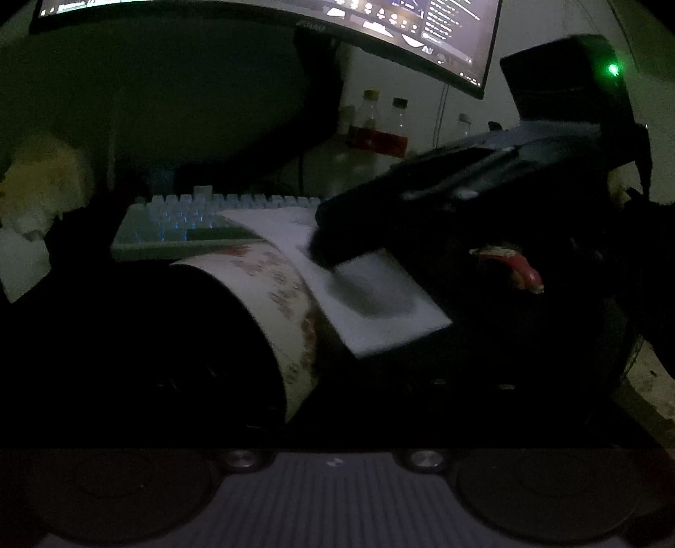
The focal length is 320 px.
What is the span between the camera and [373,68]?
0.52 m

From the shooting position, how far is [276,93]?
1.570ft

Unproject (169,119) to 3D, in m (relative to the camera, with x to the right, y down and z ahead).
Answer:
(-0.276, -0.279, 0.429)

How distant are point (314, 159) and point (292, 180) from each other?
63 mm

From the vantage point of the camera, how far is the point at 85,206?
0.31 meters

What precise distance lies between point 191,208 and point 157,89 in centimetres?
28.1

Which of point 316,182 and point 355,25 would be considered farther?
point 316,182

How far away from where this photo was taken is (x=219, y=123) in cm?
46.9

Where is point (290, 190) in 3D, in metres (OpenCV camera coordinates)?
(-0.077, -0.174, 0.570)

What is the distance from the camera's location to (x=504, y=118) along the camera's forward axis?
2.313ft

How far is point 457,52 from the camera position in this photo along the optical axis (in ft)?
1.05

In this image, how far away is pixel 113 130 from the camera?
39.3 centimetres

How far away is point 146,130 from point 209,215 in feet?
0.92

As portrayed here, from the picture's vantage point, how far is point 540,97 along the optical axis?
4.87 inches

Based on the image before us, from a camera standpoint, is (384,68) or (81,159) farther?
(384,68)

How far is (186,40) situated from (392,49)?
0.35m

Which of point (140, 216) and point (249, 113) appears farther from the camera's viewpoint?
point (249, 113)
